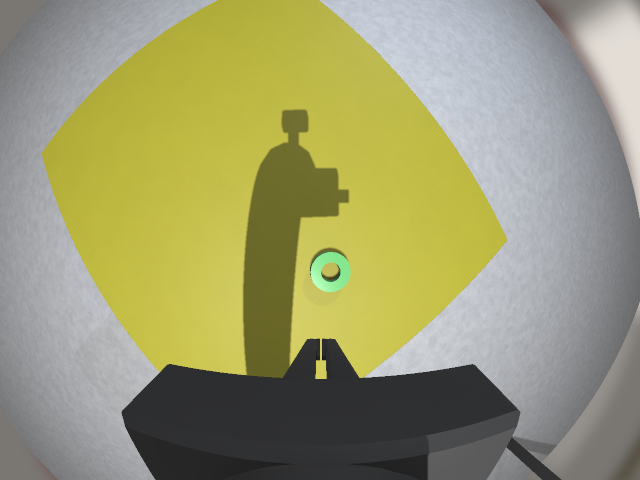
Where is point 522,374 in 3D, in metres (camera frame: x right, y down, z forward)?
(1.719, 1.142, 1.548)

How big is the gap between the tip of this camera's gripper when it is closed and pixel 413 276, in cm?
35.1

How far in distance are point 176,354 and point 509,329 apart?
2.04 meters

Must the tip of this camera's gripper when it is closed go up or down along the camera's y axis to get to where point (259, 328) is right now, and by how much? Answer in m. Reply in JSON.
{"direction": "down", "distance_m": 0.092}

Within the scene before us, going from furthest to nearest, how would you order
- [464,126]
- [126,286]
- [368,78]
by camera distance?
[464,126] > [368,78] > [126,286]

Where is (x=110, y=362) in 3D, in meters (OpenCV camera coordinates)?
(-1.364, 0.797, 1.189)

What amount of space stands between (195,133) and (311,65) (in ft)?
0.83

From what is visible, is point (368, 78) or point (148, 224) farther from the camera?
point (368, 78)

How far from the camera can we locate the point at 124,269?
1.300 ft

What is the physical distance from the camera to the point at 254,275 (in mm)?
426

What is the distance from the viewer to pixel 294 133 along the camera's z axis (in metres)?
0.43

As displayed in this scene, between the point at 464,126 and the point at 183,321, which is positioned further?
the point at 464,126

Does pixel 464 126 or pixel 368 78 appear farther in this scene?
pixel 464 126

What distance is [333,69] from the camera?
43.3cm

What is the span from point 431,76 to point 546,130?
4.084 feet

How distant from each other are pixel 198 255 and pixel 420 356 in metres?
1.46

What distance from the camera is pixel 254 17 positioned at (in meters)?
0.41

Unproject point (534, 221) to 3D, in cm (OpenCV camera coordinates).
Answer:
(161.3, -13.9, 150.7)

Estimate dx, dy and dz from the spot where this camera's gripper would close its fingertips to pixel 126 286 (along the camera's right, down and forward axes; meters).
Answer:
(-0.367, 0.027, 0.246)

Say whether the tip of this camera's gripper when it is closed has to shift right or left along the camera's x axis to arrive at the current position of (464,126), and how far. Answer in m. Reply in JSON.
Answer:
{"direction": "right", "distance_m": 0.940}

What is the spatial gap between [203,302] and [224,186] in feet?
0.67

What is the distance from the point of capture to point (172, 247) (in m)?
0.41

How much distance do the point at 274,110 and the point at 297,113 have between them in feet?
0.14

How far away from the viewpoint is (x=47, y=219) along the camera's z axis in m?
1.11

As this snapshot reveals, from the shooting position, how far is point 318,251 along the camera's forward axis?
1.434 ft

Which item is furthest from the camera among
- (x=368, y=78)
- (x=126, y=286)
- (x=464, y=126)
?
(x=464, y=126)

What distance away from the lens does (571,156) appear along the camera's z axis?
5.189ft
